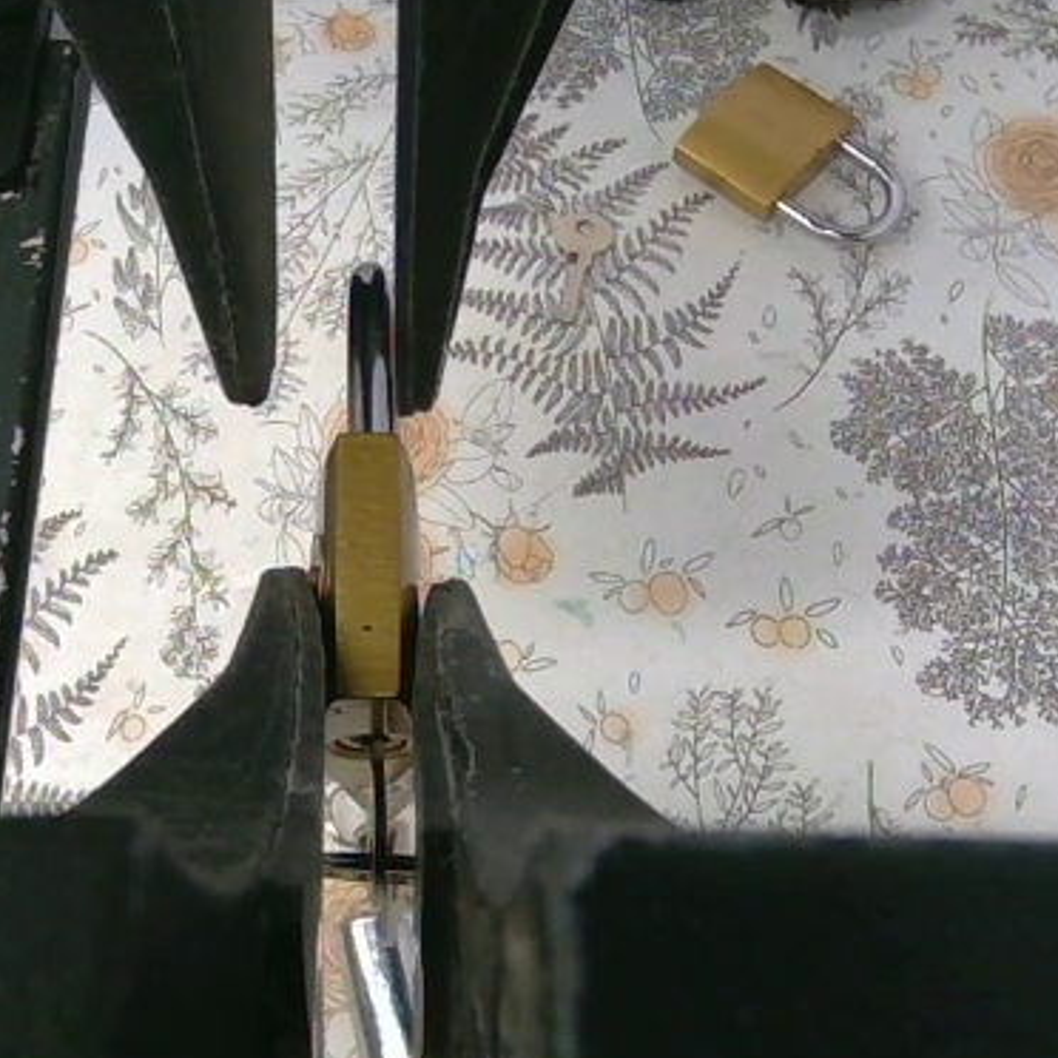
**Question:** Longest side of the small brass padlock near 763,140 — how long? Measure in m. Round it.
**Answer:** about 0.07 meters

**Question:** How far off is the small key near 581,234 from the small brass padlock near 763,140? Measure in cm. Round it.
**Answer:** about 7 centimeters

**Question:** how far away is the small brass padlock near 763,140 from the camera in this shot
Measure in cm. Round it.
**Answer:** about 40 centimeters

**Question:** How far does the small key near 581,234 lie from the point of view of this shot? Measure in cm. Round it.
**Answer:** about 42 centimeters

